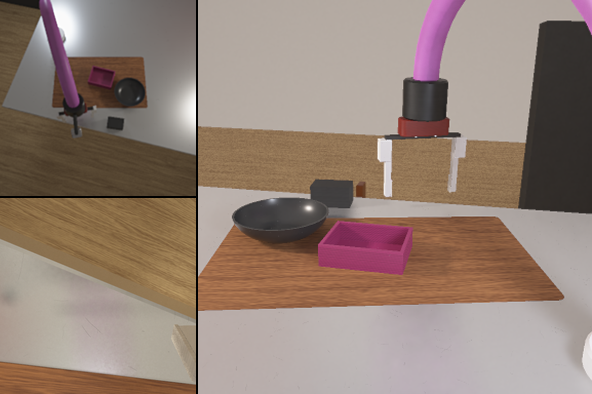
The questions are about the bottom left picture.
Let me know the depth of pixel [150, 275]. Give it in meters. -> approx. 0.880 meters
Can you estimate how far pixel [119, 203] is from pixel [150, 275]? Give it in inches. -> approx. 12.6 inches
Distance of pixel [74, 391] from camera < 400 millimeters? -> yes
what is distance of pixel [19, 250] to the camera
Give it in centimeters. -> approx. 12.0 centimeters
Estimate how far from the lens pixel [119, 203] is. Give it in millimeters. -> approx. 750 millimeters
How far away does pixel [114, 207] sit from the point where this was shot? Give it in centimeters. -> approx. 75.6 centimeters
